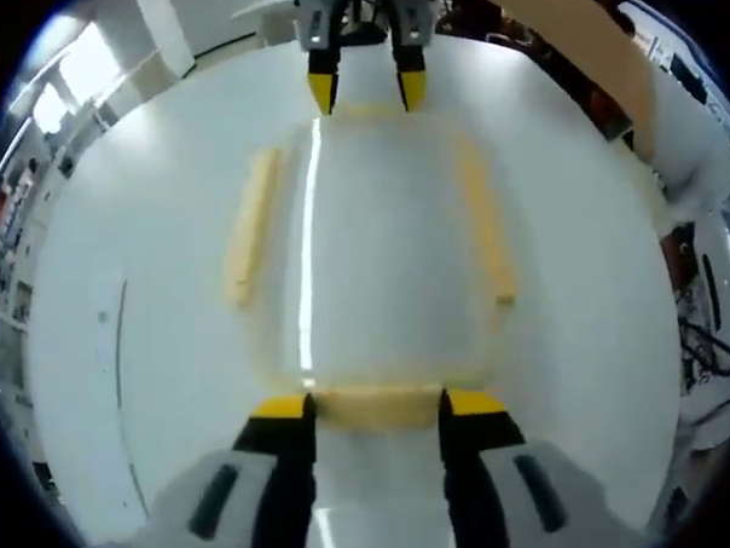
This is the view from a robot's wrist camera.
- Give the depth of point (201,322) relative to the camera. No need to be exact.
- around 14 cm
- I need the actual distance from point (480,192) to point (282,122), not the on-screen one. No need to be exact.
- around 19 cm
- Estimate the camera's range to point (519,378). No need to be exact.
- around 12 cm
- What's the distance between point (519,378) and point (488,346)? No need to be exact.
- around 3 cm
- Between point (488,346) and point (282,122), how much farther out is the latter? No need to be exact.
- around 7 cm
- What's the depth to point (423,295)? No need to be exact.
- around 14 cm
